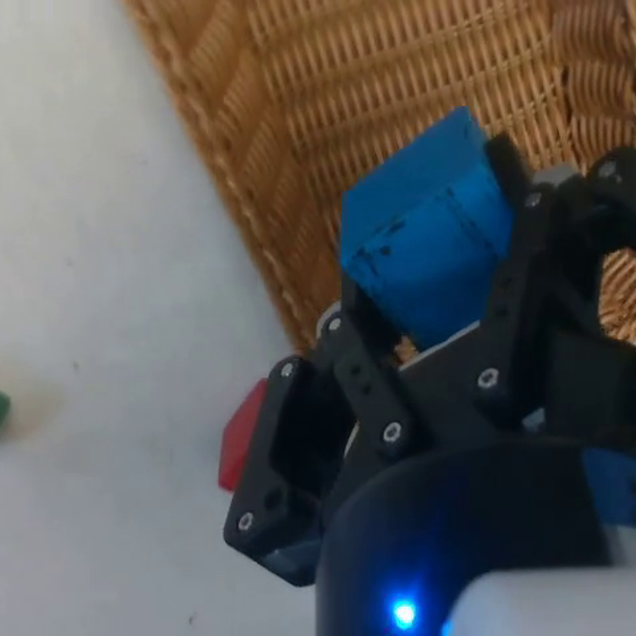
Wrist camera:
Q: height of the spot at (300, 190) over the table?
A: Measured up from the table, the spot at (300, 190) is at 23 mm.
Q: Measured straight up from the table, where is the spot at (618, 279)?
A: Measured up from the table, the spot at (618, 279) is at 38 mm.
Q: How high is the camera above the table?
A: The camera is 376 mm above the table.
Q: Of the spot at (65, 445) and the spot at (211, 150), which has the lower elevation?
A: Of the spot at (65, 445) and the spot at (211, 150), the spot at (65, 445) is lower.
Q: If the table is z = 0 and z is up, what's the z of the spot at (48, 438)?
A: The spot at (48, 438) is 0 mm above the table.
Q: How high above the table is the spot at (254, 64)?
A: Relative to the table, the height of the spot at (254, 64) is 18 mm.
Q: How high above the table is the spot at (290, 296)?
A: Relative to the table, the height of the spot at (290, 296) is 67 mm.
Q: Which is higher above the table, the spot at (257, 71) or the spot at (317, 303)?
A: The one that's higher is the spot at (317, 303).
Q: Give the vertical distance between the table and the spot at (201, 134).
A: Measured up from the table, the spot at (201, 134) is at 67 mm.
